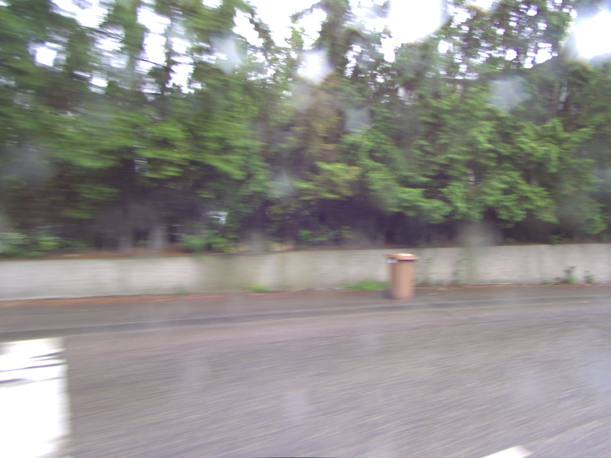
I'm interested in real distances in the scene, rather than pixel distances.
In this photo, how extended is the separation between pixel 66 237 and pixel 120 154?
183 centimetres

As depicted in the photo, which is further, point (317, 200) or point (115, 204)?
point (317, 200)

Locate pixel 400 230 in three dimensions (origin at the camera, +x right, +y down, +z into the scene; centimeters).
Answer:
(259, 4, 1041)

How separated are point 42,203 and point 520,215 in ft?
35.1

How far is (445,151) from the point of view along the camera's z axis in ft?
29.2

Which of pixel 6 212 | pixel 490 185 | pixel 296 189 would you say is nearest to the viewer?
pixel 6 212

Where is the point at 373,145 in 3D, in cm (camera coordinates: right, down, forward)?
(167, -197, 934)

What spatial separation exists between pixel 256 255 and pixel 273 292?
88cm

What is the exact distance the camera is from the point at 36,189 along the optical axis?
649cm

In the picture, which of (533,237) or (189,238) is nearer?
(189,238)

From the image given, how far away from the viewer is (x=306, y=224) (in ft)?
31.9

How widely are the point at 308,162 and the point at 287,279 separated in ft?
8.72

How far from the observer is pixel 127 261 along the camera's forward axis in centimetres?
709

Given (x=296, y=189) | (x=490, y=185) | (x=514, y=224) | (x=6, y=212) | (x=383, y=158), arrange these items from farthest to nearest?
(x=514, y=224), (x=383, y=158), (x=490, y=185), (x=296, y=189), (x=6, y=212)

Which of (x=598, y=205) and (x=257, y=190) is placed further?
(x=598, y=205)

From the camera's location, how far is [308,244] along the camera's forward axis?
9.12 meters

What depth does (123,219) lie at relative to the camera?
7.37m

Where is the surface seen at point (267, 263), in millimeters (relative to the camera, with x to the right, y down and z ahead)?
(-841, 735, 8374)

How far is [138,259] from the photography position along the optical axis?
7.20 meters

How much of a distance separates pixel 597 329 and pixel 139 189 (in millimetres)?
8603

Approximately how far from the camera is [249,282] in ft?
26.7

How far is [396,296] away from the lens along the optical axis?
7.86 m

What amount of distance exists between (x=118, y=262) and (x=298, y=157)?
4604 mm
